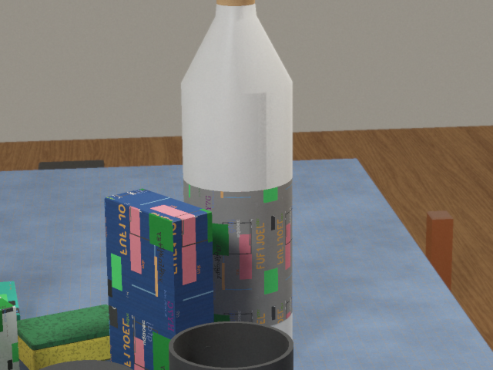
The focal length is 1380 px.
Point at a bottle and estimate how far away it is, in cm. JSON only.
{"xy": [242, 165], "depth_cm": 106.6}
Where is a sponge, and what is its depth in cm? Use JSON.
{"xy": [65, 337], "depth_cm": 112.5}
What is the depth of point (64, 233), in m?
1.479
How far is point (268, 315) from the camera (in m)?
1.107
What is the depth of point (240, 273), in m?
1.090
